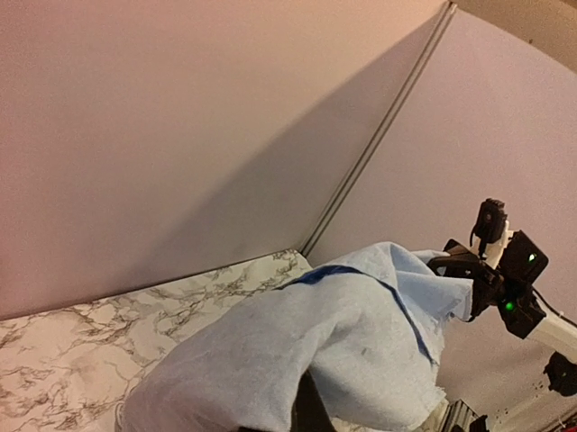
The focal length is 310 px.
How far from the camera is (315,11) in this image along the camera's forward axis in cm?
42.9

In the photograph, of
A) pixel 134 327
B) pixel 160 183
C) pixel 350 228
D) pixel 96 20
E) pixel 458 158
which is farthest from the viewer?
pixel 350 228

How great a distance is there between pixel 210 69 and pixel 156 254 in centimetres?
36.5

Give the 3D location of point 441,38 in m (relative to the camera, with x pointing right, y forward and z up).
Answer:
(0.443, 0.704, 0.494)

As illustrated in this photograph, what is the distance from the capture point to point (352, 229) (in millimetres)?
952

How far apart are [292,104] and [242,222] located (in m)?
0.292

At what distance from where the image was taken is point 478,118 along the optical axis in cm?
67.7

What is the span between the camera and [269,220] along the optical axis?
780 mm

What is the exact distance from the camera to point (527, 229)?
2.022 feet

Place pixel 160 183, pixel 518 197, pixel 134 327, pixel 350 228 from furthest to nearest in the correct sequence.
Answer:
pixel 350 228
pixel 518 197
pixel 134 327
pixel 160 183

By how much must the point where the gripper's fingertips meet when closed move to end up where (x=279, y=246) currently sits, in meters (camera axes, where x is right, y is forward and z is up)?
(-0.021, 0.822, -0.051)

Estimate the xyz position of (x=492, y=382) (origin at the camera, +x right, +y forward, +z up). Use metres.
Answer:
(0.613, 0.671, -0.507)

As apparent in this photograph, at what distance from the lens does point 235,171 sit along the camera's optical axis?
57.3cm

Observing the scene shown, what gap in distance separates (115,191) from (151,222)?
0.107 m

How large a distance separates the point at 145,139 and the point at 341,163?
22.38 inches

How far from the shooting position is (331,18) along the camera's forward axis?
46.1 centimetres

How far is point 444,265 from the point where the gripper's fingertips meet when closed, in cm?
31.7

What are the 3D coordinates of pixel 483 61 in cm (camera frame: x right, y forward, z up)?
(53.1, 64.1, 40.3)

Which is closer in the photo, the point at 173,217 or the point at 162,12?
the point at 162,12

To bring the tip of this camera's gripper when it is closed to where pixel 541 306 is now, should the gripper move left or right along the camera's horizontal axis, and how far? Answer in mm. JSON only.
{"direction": "right", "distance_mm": 419}

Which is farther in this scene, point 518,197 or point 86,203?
point 518,197

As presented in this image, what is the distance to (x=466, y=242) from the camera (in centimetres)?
72.7

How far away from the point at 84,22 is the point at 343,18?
42.8cm

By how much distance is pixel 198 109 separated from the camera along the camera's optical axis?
42.2 centimetres

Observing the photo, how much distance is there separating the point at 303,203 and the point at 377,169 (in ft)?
0.816

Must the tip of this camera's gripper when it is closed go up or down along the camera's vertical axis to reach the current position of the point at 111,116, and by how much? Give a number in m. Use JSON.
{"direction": "up", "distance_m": 0.173}

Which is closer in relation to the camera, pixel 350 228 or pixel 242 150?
pixel 242 150
